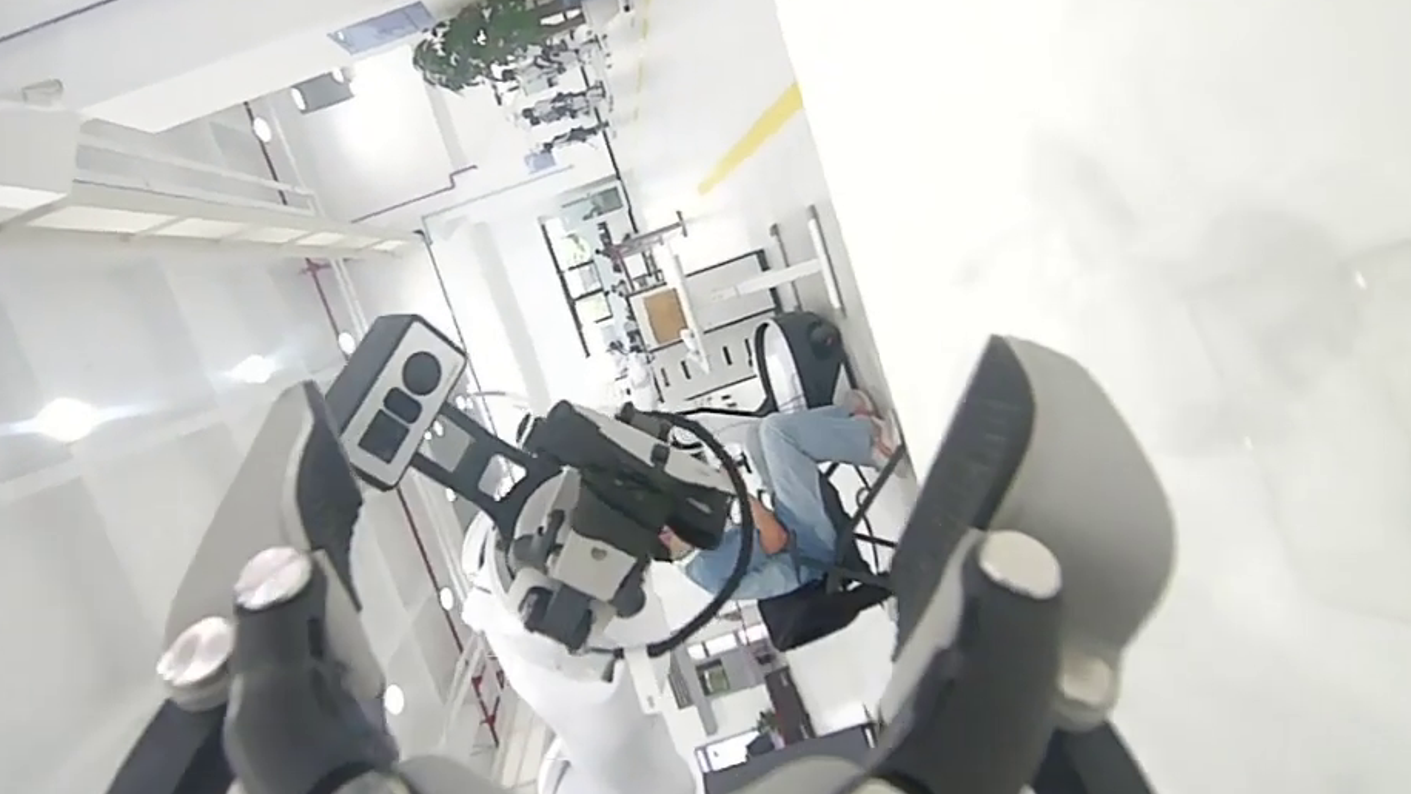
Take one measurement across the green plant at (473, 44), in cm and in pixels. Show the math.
Actual size ≈ 112.8 cm
Endpoints: (422, 73), (546, 4)
Apparent size = √((546 − 422)² + (73 − 4)²) = 142 px
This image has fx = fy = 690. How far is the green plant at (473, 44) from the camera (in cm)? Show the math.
Distance from the camera = focal length × actual size ÷ apparent size = 690 × 112.8 ÷ 142 = 548.1 cm
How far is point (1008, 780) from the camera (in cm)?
6.1
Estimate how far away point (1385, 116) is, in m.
0.17
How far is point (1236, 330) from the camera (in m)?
0.24
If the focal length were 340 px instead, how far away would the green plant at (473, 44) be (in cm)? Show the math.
Distance from the camera = focal length × actual size ÷ apparent size = 340 × 112.8 ÷ 142 = 270.1 cm
